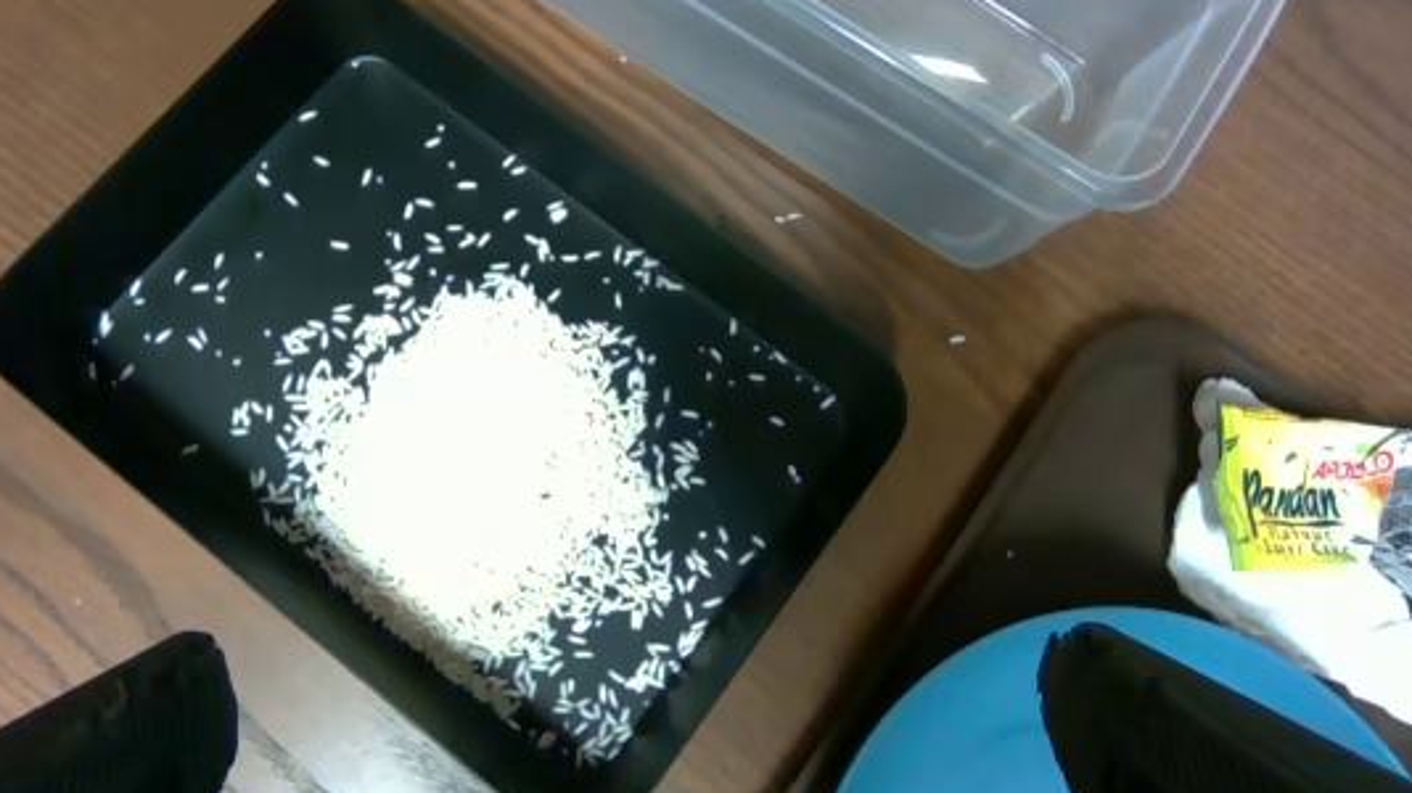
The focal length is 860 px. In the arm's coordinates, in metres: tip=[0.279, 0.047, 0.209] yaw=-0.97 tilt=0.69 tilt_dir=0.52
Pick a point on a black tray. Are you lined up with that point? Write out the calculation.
Black tray: at (342, 54)
Spot straight below the gripper: (588, 607)
Gap right in the picture ≈ -0.102 m
Gap up in the picture ≈ 0.213 m
Picture right, in the arm's axes = (cos(yaw), sin(yaw)) = (cos(-0.97), sin(-0.97)) = (0.565, -0.825)
Picture up, in the arm's axes = (-sin(yaw), cos(yaw)) = (0.825, 0.565)
Move = gap right × picture right + gap up × picture up = -0.102 × (0.565, -0.825) + 0.213 × (0.825, 0.565) = (0.118, 0.204) m
Target = tip + move = (0.279, 0.047) + (0.118, 0.204) = (0.397, 0.251) m
Distance to move = √(0.118² + 0.204²) = 0.236 m
Lined up (within 0.02 m)? 0.236 ≥ 0.02, so no
